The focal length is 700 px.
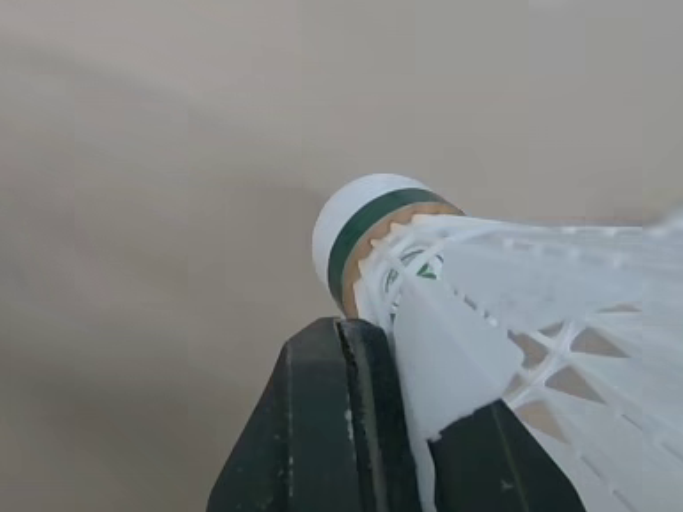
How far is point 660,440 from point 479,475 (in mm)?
51

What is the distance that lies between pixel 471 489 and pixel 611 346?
48 mm

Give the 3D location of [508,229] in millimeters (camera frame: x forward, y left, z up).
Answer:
(105, -25, 4)

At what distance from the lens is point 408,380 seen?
7.5cm

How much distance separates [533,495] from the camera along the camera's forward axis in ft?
0.20

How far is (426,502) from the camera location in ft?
0.20

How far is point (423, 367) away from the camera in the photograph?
77 mm

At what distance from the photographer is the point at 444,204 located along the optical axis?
0.11m

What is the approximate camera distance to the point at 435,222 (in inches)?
4.16

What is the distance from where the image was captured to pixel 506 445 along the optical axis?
2.57 inches

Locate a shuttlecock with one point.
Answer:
(568, 326)

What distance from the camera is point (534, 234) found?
0.345 feet

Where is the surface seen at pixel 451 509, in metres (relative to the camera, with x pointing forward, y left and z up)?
(0.060, -0.010, -0.022)
